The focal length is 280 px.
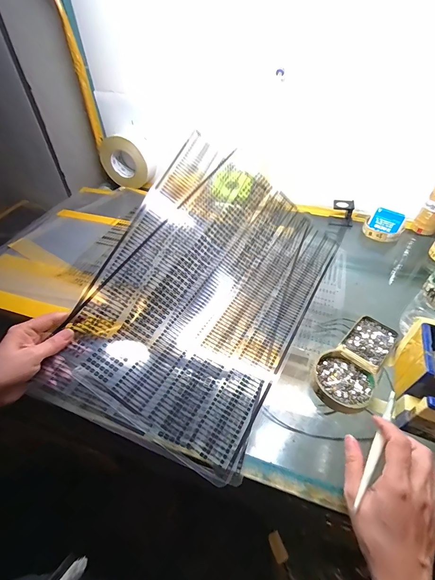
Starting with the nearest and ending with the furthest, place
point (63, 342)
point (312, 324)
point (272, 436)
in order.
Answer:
1. point (63, 342)
2. point (312, 324)
3. point (272, 436)

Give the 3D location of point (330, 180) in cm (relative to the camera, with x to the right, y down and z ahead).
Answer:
(32.0, -30.9, 79.7)

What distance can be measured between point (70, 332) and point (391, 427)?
0.406 meters

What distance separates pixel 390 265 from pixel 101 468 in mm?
837

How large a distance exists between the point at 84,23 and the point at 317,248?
73.9cm

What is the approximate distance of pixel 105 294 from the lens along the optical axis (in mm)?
408

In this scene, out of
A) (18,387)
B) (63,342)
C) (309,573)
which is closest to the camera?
(18,387)

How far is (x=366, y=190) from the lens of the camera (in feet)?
2.571

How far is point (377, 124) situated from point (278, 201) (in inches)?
15.92

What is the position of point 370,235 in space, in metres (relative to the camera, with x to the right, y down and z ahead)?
(0.352, -0.126, 0.647)

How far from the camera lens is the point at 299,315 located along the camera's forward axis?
1.581ft

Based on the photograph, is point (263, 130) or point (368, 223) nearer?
point (368, 223)

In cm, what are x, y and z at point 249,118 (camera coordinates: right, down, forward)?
(8.7, -47.1, 77.0)

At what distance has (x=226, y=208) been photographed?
1.703 ft

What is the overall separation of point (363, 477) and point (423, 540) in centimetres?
5.9

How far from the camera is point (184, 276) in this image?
0.469 metres

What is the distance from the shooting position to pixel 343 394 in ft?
1.234

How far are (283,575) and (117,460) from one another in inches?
28.57

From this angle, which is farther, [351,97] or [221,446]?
[351,97]

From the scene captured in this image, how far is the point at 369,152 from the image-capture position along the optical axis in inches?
29.61

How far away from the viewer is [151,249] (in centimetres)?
44.8

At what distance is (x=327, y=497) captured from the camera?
1.015ft

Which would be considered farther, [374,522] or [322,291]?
[322,291]
